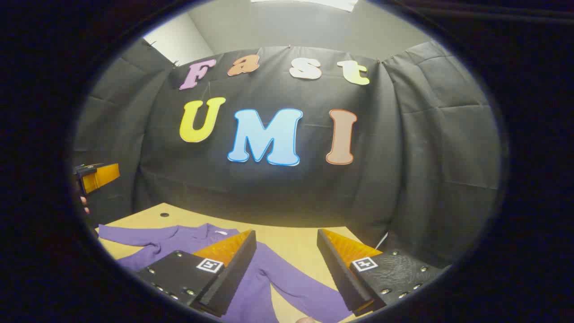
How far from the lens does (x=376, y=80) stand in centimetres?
63.7

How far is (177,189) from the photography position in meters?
0.62

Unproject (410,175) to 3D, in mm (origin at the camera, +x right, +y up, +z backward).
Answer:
(621, -60, -535)

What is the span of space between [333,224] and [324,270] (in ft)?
1.23

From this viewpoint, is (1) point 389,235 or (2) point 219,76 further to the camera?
(2) point 219,76

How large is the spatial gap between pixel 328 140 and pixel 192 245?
767 mm

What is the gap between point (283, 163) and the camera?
0.64 meters

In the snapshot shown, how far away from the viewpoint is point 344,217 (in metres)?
0.69

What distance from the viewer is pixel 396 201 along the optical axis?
24.05 inches

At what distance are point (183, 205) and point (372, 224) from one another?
1063 millimetres

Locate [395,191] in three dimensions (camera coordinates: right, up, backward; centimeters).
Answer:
(58.4, -16.1, -61.2)

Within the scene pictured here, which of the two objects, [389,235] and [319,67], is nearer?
[389,235]

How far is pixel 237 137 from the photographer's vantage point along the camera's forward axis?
636mm

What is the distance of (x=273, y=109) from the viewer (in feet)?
2.11

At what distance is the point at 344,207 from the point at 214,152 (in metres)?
0.73

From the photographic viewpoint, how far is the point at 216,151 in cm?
63.6

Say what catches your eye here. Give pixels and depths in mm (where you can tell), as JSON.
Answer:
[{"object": "tan table", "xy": [296, 244], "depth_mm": 510}, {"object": "shirt", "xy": [269, 278]}]
